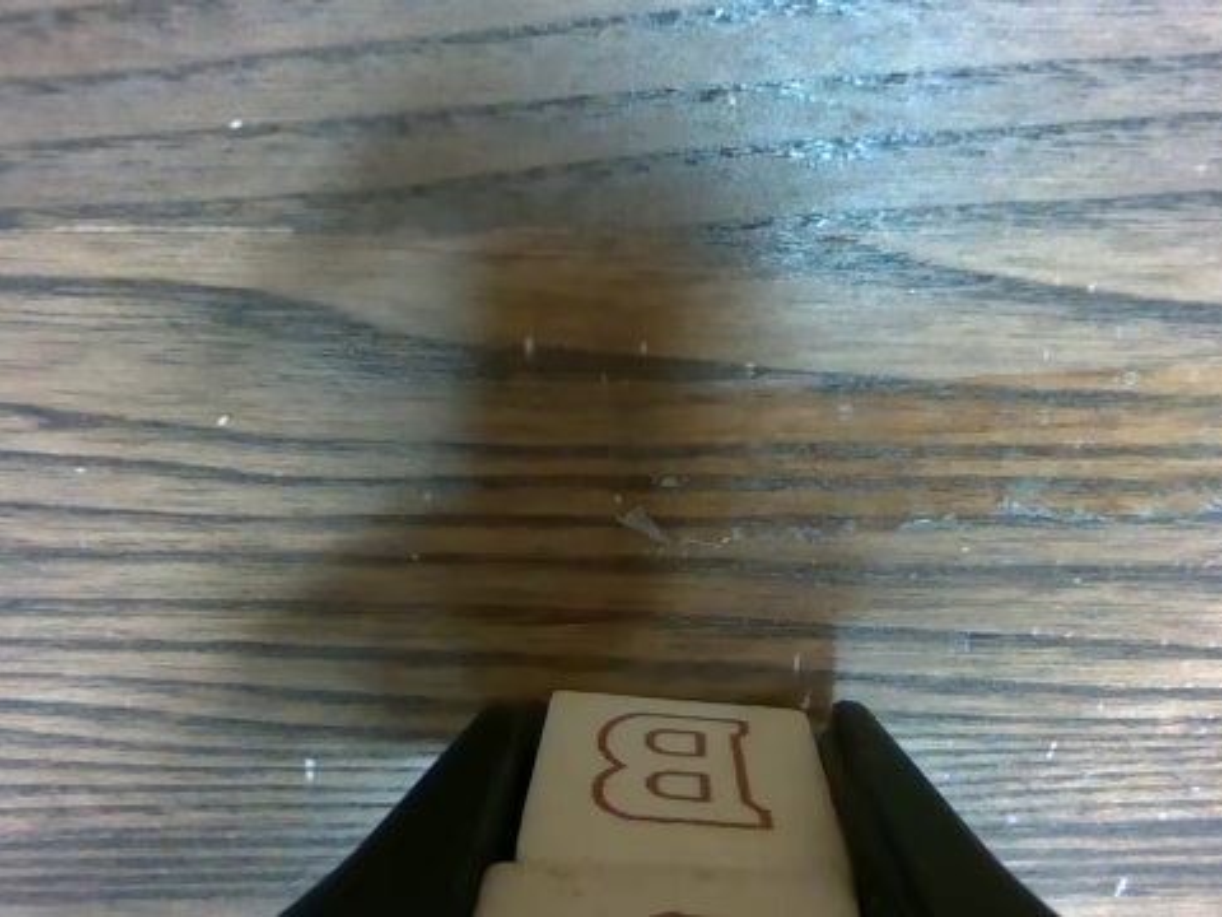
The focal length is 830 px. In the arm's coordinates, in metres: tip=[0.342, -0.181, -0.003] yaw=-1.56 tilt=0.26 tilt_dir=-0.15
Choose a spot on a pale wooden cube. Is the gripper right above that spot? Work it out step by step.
Pale wooden cube: at (675, 785)
Going straight down, the gripper lands at: (644, 753)
Offset right in the image: about 0.003 m
Offset up in the image: about 0.004 m
Image right, in the arm's axes = (cos(yaw), sin(yaw)) = (cos(-1.56), sin(-1.56)) = (0.011, -1.000)
Image up, in the arm's axes = (-sin(yaw), cos(yaw)) = (1.000, 0.011)
Move = offset right * image right + offset up * image up = 0.003 * (0.011, -1.000) + 0.004 * (1.000, 0.011) = (0.004, -0.003) m
New position = tip + move = (0.342, -0.181) + (0.004, -0.003) = (0.346, -0.184) m
Distance to move = sqrt(0.004^2 + (-0.003)^2) = 0.005 m
Lined up (within 0.02 m)? 0.005 < 0.02, so yes
